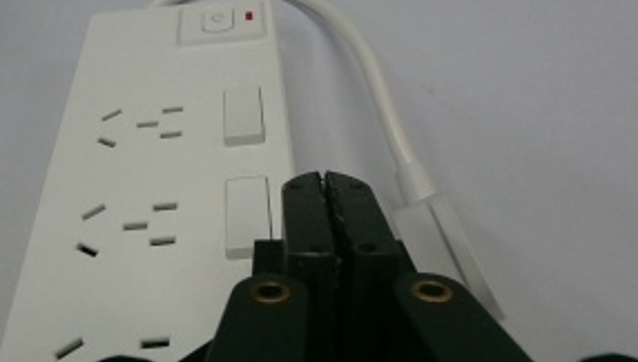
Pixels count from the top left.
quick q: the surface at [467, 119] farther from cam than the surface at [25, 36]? No.
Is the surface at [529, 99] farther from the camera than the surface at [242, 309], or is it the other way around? The surface at [529, 99].
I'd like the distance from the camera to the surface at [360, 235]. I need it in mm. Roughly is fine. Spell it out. Eighty-two millimetres.
